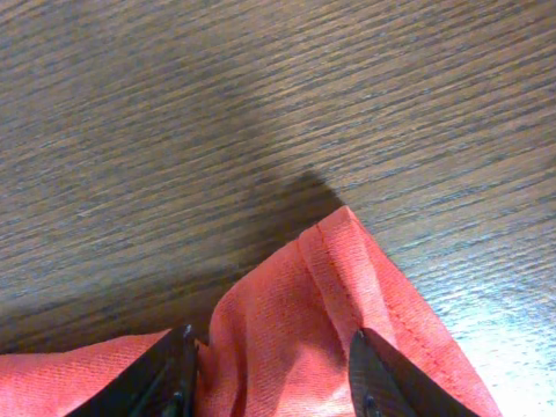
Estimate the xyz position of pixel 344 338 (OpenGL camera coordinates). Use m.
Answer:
(0.016, -0.032, -0.092)

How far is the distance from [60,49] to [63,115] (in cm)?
1.9

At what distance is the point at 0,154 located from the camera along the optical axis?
0.359ft

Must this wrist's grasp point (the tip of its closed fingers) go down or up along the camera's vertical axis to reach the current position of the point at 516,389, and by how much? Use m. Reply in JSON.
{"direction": "down", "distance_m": 0.018}

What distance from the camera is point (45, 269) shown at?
0.369ft

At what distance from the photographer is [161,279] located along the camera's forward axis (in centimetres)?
11.1

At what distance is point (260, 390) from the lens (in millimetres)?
93

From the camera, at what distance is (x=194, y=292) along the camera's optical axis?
0.111 m

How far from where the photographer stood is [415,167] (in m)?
0.105

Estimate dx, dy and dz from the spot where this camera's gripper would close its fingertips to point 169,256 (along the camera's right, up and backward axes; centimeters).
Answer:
(-3.0, 2.0, -1.5)

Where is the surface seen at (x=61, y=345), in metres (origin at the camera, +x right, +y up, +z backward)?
(-0.067, -0.043, -0.115)

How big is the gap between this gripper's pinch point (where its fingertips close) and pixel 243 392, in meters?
0.014

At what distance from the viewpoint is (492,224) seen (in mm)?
105

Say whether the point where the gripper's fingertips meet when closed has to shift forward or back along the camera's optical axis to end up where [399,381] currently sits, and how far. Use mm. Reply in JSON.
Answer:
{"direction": "back", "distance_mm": 29}

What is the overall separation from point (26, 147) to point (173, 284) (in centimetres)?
5.9

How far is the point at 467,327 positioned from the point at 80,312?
0.377ft

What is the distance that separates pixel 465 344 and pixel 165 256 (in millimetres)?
91

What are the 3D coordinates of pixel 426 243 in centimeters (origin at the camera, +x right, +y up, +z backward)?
(4.2, -1.0, -10.7)

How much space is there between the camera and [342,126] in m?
0.104

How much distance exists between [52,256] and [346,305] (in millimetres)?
88

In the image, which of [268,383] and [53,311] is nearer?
[268,383]

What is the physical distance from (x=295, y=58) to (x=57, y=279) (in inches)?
3.78

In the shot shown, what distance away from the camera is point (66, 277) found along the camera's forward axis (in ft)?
0.369
